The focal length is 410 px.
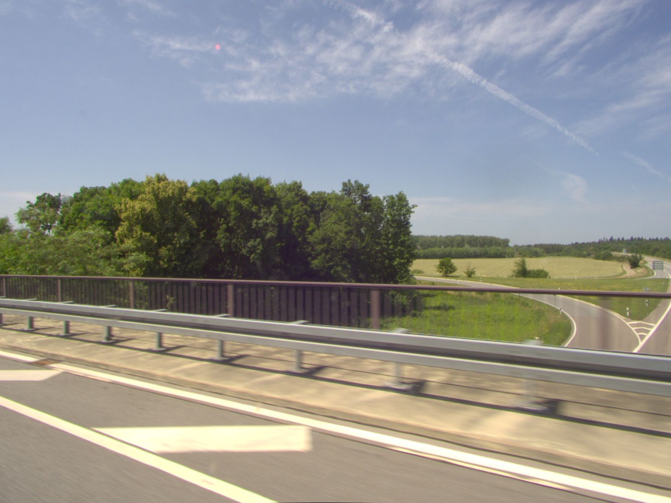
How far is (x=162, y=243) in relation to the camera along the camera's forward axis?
111 feet

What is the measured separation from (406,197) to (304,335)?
27208 mm

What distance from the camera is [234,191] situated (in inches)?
1469

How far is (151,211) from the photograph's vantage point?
32311 mm

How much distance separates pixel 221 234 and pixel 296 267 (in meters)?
9.56

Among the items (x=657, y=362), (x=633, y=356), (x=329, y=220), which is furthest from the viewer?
(x=329, y=220)

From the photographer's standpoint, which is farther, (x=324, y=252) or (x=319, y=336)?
(x=324, y=252)

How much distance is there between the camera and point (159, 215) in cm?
3333

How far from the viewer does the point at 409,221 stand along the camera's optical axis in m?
56.8

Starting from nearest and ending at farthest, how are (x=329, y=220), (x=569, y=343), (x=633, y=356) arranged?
(x=633, y=356) < (x=569, y=343) < (x=329, y=220)

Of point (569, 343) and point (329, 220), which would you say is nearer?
point (569, 343)

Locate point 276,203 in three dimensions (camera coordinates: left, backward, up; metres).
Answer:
(5.80, -39.99, 4.48)

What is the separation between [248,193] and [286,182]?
15989 millimetres

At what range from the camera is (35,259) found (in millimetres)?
17327

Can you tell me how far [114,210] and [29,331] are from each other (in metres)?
31.6

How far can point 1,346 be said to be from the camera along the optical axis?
705cm

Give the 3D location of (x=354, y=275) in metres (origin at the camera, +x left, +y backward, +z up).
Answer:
(-2.25, -49.01, -2.75)

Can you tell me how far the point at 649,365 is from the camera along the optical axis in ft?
98.1

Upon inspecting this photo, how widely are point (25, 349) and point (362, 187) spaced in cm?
4377

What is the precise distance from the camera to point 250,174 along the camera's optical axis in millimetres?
43073

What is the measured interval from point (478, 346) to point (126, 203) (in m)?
31.9

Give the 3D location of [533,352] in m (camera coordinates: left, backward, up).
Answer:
(-15.74, -33.29, -7.72)

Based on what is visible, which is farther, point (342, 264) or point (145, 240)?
point (342, 264)
